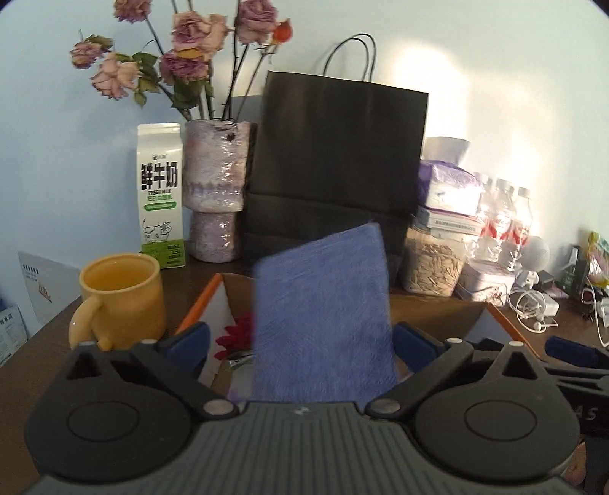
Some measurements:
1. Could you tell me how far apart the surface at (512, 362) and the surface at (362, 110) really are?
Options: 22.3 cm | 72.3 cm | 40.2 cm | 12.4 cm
40.2 cm
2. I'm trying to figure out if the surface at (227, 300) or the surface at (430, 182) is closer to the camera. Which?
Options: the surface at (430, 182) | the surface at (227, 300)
the surface at (227, 300)
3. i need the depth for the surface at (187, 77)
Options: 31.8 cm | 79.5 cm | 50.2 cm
31.8 cm
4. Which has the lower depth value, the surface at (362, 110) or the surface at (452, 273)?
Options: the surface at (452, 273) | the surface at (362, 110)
the surface at (362, 110)
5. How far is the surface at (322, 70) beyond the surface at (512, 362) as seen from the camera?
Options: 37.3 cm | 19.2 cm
37.3 cm
